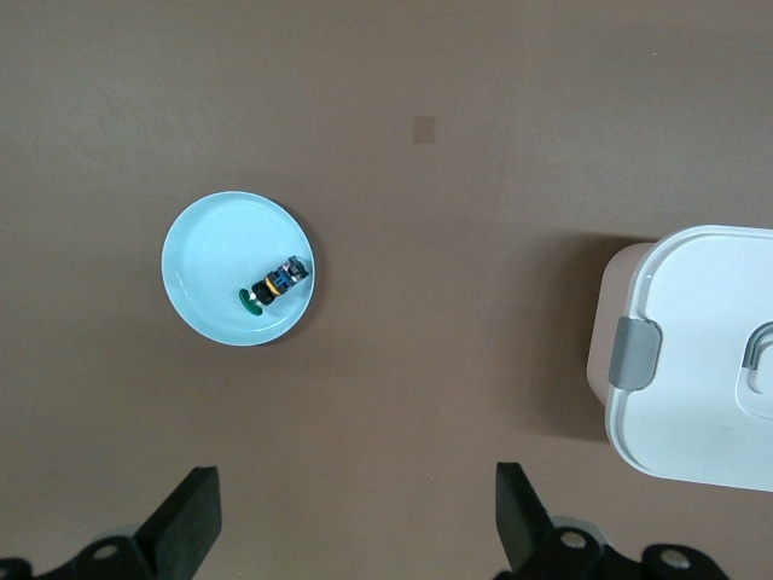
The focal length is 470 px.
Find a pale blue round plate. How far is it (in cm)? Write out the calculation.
Position in the image: (234, 236)
Endpoints: (238, 192), (238, 344)
Size in the image = 344 - 192 = 152 px
Actual size ~ 18.3 cm
Depth = focal length * actual size / size in the image = 470 * 18.3 / 152 = 56.6 cm
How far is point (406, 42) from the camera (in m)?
0.521
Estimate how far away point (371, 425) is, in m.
0.600
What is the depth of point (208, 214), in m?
0.559
